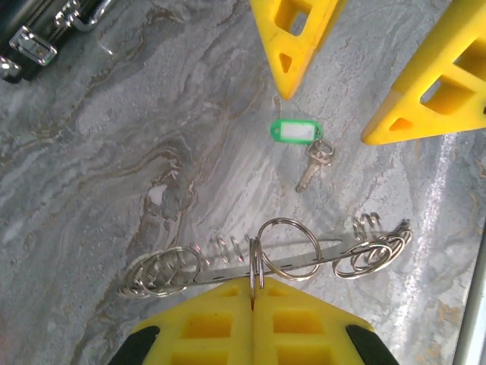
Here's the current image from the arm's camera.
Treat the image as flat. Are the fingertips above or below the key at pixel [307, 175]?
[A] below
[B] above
A
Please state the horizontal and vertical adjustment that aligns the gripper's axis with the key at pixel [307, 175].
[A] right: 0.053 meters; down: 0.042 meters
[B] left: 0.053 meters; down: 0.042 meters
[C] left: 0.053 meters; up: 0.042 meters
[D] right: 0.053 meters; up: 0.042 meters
A
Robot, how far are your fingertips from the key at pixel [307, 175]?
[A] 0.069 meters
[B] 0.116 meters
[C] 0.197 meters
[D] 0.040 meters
C
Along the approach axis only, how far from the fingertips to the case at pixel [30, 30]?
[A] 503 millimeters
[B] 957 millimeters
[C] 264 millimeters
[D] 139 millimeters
C
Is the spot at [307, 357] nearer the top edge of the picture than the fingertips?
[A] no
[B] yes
A
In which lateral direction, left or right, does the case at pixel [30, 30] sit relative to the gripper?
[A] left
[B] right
A
